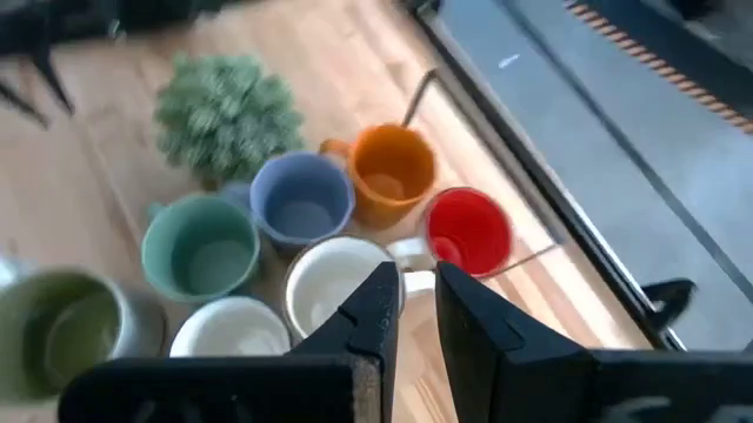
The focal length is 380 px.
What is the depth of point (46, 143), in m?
0.442
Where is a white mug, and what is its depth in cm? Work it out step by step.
Location: (237, 328)
Endpoints: (181, 327), (283, 326)
Span in pixels = sqrt((283 - 181)^2 + (327 - 326)^2) = 102 px
Real span ≈ 7.1 cm
Distance = focal length * real span / span in pixels = 380 * 7.1 / 102 = 26.5 cm
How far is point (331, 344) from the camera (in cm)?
6.1
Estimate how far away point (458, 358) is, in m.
0.083
